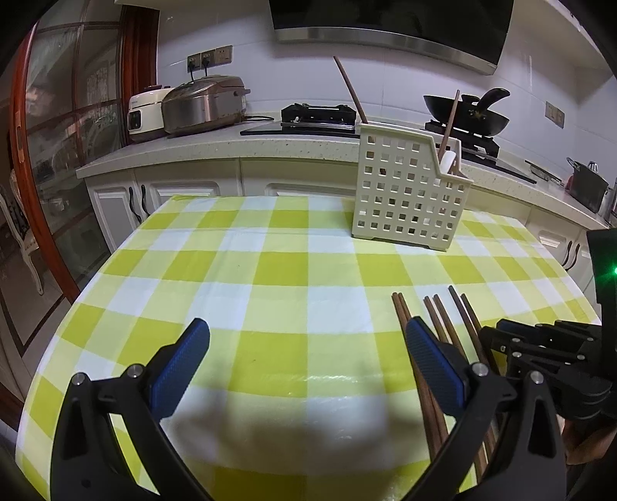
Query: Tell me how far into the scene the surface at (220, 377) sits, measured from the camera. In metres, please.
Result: About 0.153m
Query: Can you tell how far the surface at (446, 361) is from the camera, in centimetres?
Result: About 7.3cm
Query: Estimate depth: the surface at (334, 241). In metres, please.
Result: About 0.307m
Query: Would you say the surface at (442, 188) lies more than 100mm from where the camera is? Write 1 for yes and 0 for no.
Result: 1
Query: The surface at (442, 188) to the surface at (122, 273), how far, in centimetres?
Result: About 41.4cm
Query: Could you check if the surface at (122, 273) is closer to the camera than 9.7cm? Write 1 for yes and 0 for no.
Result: 0
